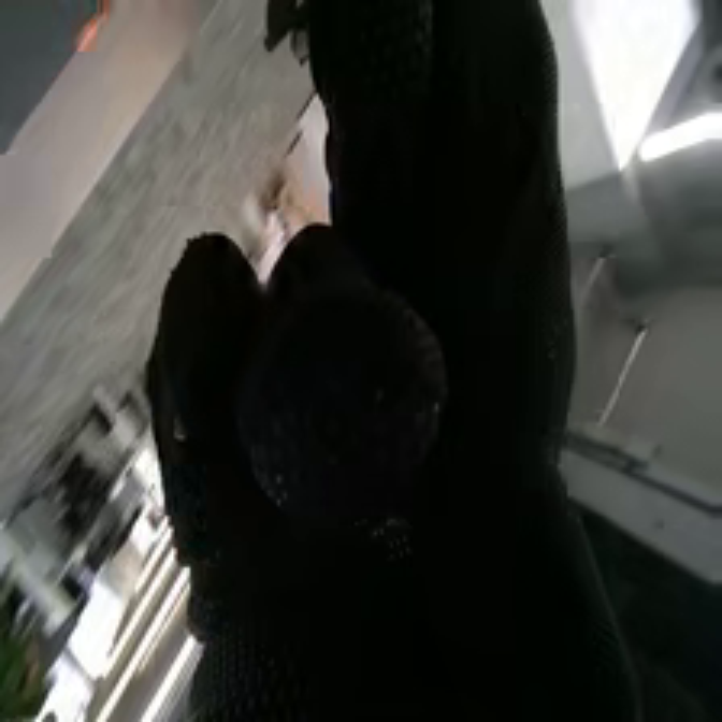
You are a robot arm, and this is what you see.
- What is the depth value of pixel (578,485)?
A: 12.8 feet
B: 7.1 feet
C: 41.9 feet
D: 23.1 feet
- B: 7.1 feet
